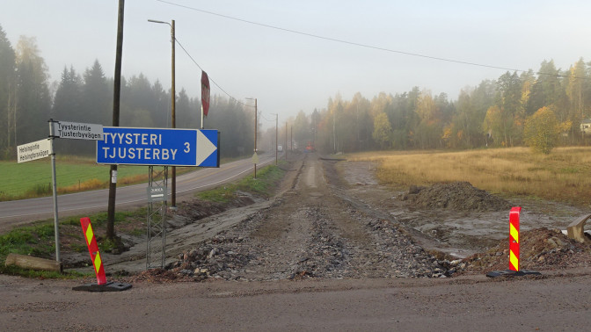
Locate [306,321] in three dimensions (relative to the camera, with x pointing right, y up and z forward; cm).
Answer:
(14, -196, 504)

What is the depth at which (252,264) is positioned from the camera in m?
9.95

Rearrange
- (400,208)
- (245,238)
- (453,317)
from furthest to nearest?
(400,208) > (245,238) > (453,317)

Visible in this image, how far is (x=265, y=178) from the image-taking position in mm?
43000

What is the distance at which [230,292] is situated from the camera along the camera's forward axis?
657cm

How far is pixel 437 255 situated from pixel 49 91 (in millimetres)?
81566

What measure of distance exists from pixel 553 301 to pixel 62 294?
748cm

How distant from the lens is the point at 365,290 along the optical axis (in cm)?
660

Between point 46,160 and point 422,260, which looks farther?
point 46,160

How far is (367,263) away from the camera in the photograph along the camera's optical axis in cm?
1026

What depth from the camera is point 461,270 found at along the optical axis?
9.74 meters

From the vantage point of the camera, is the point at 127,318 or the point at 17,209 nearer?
the point at 127,318

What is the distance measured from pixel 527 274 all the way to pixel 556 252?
223 cm

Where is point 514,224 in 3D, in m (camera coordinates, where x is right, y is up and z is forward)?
(4.23, -1.13, 7.73)

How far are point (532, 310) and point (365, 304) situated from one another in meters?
2.15

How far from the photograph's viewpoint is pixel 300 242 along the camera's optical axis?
12.7m

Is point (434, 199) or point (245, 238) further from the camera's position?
point (434, 199)

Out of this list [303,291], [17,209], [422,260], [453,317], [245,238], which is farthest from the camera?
[17,209]

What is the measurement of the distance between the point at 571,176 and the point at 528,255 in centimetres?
3193

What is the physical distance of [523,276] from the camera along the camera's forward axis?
723cm

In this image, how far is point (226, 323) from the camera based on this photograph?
5.02m

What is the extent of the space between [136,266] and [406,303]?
776 centimetres

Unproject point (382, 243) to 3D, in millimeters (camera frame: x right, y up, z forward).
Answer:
(2778, -2496, 12875)
